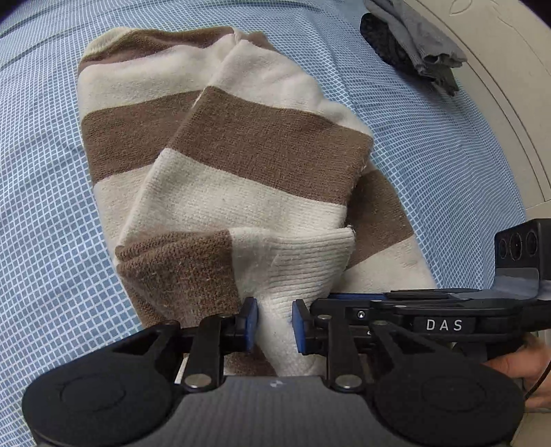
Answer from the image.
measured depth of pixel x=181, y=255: 13.8 centimetres
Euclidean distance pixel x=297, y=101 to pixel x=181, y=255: 18.2 centimetres
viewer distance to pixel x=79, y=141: 18.8 centimetres
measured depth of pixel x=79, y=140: 18.8 centimetres
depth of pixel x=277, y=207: 19.6 centimetres
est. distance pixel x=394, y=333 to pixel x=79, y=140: 29.8 centimetres
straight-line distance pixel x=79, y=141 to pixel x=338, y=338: 27.9 centimetres
